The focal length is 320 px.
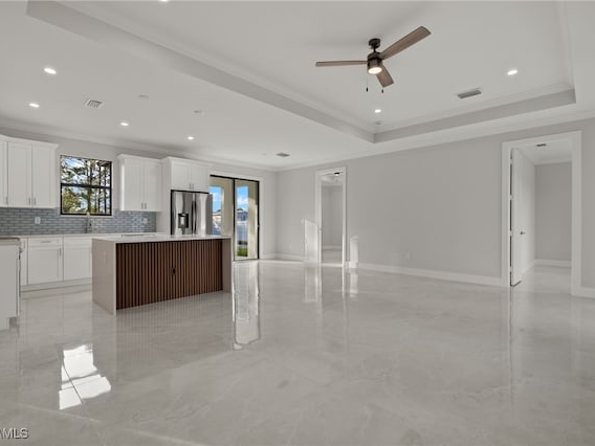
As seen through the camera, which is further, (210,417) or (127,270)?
(127,270)

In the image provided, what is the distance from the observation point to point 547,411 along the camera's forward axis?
6.07ft

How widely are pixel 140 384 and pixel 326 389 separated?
1204 mm

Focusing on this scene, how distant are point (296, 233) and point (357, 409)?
7.15m

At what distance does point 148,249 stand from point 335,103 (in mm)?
3477

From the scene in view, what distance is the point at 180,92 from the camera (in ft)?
13.1

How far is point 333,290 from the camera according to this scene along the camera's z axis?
5047mm

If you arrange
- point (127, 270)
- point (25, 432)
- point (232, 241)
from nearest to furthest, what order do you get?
1. point (25, 432)
2. point (127, 270)
3. point (232, 241)

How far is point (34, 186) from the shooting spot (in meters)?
5.15

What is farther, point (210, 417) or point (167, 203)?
point (167, 203)

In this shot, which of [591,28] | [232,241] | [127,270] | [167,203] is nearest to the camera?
[591,28]

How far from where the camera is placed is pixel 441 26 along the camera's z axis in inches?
123

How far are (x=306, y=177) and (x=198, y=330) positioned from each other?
616cm

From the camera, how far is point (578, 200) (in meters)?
4.81

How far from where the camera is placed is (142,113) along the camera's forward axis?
15.6 ft

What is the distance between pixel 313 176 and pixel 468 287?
15.1 feet

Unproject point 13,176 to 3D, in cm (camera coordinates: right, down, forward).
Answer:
(-442, -73, 494)

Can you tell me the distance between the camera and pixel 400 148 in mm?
6755

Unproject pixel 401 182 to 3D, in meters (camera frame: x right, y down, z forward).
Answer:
(2.18, -0.85, 6.83)

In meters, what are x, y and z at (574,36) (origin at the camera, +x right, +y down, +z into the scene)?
(2.42, -1.64, 2.88)

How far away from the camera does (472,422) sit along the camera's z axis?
1743mm

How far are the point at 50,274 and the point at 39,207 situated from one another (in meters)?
1.15

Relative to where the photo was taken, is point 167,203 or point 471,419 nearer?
point 471,419
